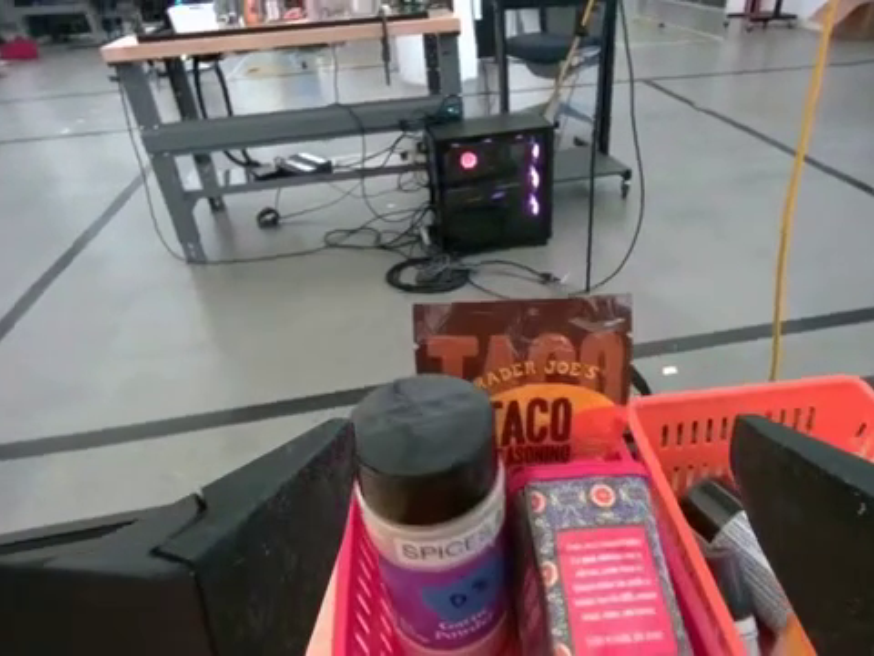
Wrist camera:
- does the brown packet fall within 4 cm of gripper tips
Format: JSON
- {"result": false}
